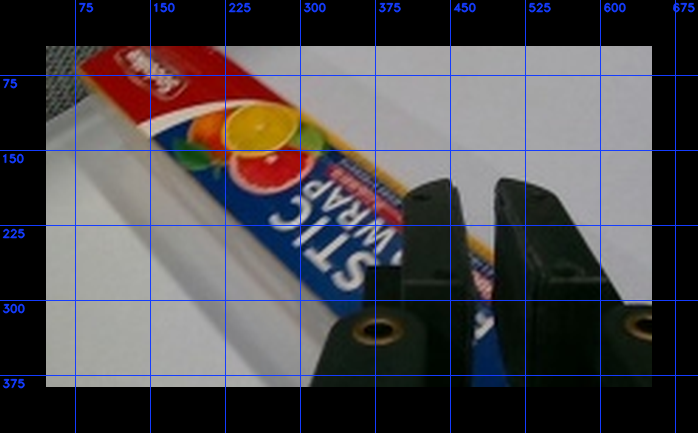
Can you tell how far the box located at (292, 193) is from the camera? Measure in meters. 0.225m.
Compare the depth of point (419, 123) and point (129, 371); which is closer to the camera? Point (129, 371).
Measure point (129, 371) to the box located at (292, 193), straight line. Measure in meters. 0.102m.
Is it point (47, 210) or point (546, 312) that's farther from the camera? Point (47, 210).
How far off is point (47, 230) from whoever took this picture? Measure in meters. 0.311m.
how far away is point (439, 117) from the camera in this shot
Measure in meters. 0.316m.
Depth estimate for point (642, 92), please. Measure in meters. 0.305m.
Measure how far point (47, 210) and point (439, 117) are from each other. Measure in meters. 0.199m.
